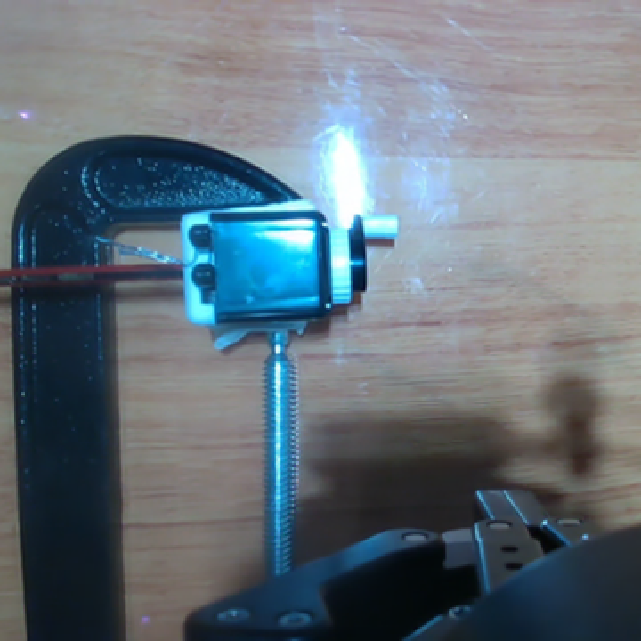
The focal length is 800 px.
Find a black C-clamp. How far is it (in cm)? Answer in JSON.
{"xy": [129, 180], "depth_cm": 38.8}
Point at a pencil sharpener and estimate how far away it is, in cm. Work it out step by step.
Pixel: (275, 267)
Endpoints: (185, 267), (366, 259)
Apparent size = √((366 - 185)² + (267 - 259)²) = 181 px
Real size ≈ 7.7 cm
Distance = focal length · real size / apparent size = 800 · 7.7 / 181 = 34.0 cm
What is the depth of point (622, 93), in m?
0.402
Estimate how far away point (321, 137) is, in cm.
40.0
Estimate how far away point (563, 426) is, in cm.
40.8
